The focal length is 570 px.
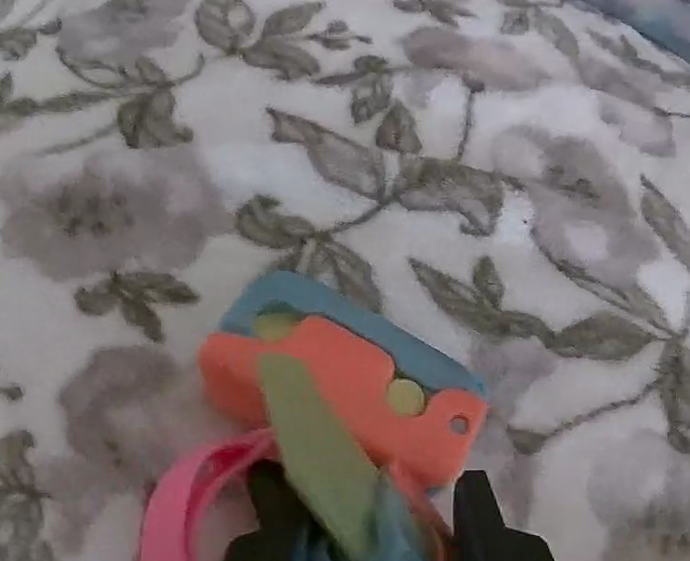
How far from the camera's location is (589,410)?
0.528ft

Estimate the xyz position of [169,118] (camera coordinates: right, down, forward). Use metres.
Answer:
(-0.063, -0.059, 0.194)

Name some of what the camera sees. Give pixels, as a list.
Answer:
- pink band (189, 503)

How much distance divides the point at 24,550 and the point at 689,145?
30.7cm

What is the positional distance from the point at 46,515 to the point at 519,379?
0.141m

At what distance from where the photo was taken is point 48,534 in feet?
0.408

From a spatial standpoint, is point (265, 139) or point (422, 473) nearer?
point (422, 473)

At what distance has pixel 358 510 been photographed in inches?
3.92

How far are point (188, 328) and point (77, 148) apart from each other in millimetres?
83

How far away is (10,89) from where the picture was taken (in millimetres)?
195

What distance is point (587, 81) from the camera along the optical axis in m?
0.241

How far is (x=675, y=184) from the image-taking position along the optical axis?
21.8cm

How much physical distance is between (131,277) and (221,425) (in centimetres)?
5.3

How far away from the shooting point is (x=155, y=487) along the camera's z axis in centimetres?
13.5

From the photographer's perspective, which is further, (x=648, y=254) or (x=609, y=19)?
(x=609, y=19)

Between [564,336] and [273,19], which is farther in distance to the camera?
[273,19]

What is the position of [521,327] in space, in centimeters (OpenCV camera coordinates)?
(5.5, 1.4, 17.1)

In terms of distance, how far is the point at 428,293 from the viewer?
17.2 cm
